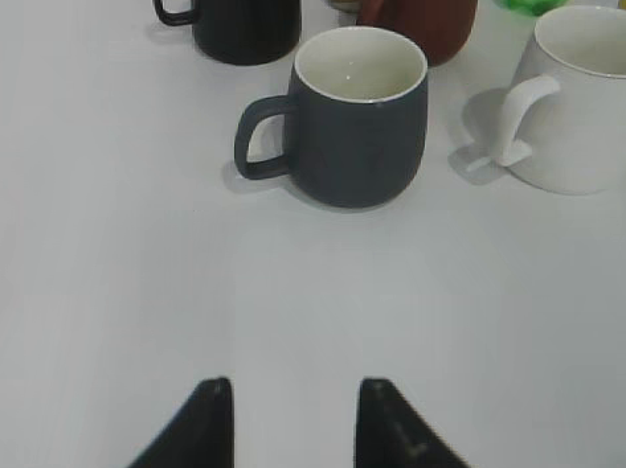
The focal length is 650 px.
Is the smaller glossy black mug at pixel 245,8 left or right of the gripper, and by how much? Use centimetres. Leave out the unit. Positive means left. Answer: 2.9
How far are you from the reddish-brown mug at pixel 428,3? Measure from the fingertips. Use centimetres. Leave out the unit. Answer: 42.5
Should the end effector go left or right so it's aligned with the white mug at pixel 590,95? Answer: right
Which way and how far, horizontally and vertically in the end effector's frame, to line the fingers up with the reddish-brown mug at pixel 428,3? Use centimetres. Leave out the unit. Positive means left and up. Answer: (-10.3, 7.0)
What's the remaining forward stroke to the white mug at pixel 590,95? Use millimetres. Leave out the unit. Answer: 275
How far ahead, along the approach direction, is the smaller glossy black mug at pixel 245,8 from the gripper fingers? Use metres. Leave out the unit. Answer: 0.419
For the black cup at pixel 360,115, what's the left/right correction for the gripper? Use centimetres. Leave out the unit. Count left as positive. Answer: -4.1
